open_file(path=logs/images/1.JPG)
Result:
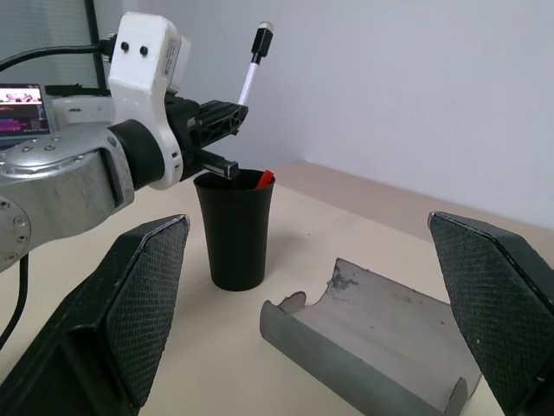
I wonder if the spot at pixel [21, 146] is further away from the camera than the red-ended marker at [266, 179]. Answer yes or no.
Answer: No
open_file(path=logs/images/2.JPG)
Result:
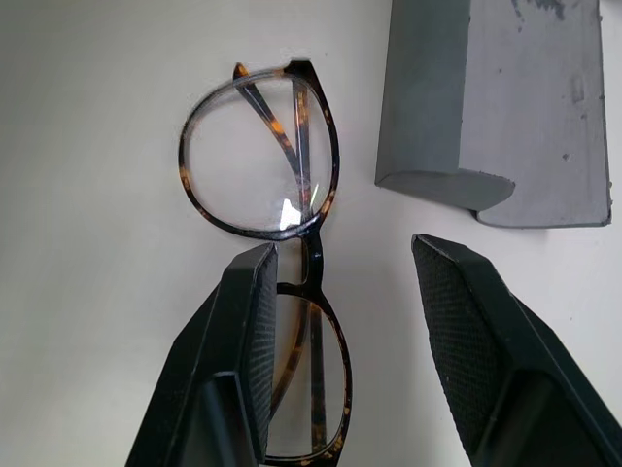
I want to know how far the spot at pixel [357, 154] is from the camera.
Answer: Roughly 150 millimetres
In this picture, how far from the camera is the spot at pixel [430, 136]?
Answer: Roughly 136 millimetres
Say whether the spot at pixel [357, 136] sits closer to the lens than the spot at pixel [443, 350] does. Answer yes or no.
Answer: No
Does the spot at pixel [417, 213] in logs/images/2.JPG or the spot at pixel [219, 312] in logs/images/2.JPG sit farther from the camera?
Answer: The spot at pixel [417, 213] in logs/images/2.JPG
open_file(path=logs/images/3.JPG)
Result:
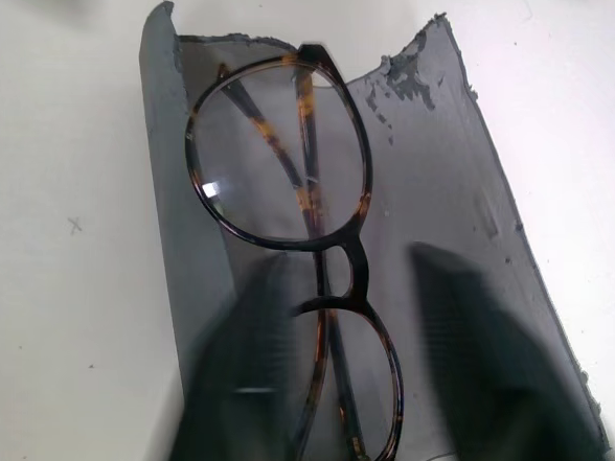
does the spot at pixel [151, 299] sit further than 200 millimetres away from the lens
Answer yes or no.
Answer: No
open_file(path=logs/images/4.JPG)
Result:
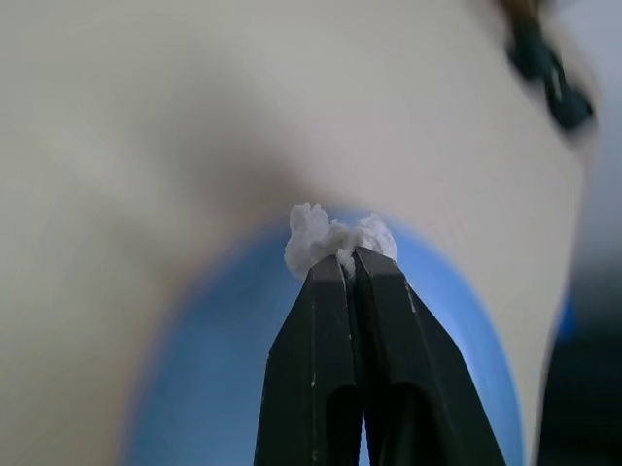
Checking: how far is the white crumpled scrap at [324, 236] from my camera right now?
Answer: Roughly 110 millimetres
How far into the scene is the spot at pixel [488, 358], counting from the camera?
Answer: Roughly 223 millimetres
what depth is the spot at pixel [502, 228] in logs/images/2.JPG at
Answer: Roughly 190 millimetres
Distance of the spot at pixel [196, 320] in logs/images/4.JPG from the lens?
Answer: Roughly 147 millimetres
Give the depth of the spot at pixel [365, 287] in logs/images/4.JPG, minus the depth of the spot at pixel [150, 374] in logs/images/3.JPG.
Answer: -41 millimetres
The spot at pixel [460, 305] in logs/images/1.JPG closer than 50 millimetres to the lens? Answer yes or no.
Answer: No
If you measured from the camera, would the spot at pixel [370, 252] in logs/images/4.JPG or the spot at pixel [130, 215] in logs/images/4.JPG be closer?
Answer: The spot at pixel [370, 252] in logs/images/4.JPG
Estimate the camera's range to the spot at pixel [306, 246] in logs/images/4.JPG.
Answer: Roughly 110 millimetres
